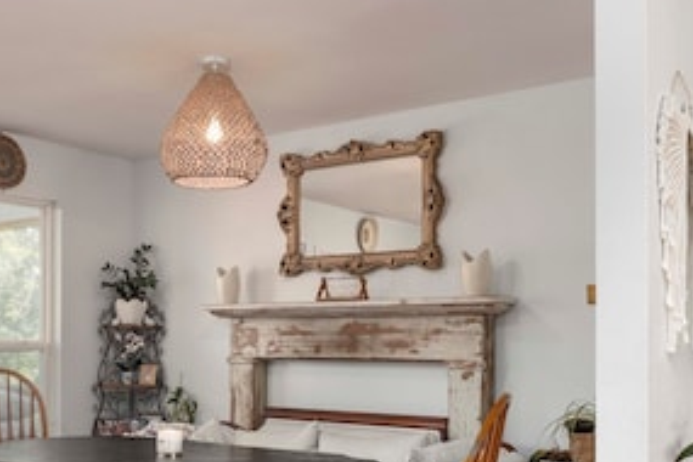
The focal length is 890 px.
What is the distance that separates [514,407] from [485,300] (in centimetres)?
57

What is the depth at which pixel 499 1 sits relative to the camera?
3.26 m

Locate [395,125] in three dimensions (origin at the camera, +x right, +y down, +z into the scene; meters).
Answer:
(0.24, -0.54, 4.79)

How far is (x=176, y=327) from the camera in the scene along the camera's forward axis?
5551 millimetres

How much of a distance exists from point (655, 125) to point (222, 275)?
10.7 ft

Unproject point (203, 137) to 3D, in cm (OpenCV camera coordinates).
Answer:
(-51, -33, 317)

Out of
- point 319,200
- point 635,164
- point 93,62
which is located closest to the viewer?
point 635,164

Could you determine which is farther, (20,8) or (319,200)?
(319,200)

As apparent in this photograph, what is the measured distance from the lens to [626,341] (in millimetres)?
2152

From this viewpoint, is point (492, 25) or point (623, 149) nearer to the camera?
point (623, 149)

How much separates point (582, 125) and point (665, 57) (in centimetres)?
192

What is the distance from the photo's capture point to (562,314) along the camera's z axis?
4.19 m

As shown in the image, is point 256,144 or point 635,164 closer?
point 635,164

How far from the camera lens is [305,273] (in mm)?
5012

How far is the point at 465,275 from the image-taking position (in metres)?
4.25

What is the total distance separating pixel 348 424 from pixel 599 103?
278 cm

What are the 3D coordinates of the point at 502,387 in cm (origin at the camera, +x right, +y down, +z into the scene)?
(75, 76, 431)

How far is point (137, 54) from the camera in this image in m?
3.71

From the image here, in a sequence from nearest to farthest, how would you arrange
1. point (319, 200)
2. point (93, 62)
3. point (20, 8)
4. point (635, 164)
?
1. point (635, 164)
2. point (20, 8)
3. point (93, 62)
4. point (319, 200)

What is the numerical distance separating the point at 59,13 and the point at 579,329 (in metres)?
2.60

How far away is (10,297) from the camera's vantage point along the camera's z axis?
506 cm

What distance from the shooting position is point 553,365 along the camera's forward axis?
4.18 meters

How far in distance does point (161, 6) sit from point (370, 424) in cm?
240
